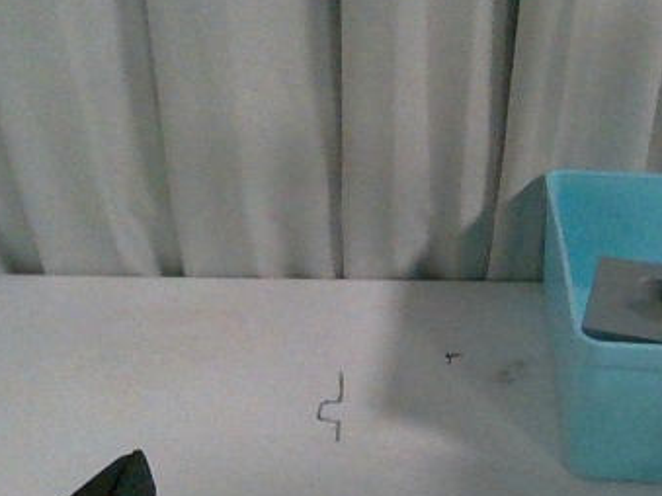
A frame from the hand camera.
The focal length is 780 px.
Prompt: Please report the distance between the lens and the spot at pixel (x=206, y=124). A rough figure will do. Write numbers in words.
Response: five hundred eighty-eight millimetres

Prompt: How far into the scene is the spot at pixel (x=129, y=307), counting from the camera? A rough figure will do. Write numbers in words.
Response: six hundred thirty-four millimetres

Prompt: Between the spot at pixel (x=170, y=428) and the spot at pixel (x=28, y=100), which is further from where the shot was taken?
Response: the spot at pixel (x=28, y=100)

